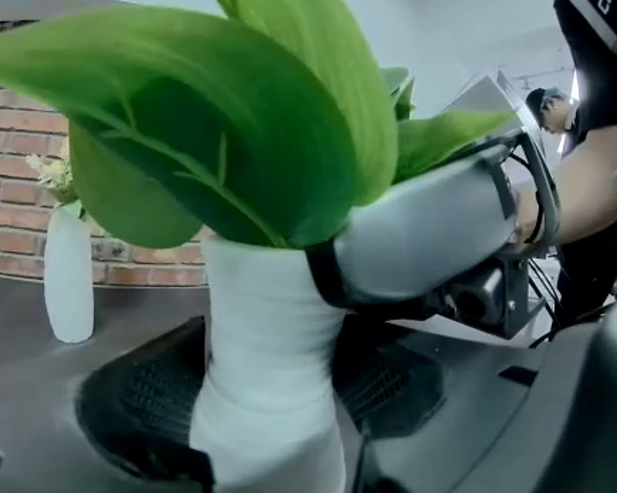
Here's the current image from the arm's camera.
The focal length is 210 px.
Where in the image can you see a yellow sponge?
Yellow sponge not found
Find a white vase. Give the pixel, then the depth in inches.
<265, 404>, 2.7 inches
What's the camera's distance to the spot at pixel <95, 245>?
About 14.1 inches
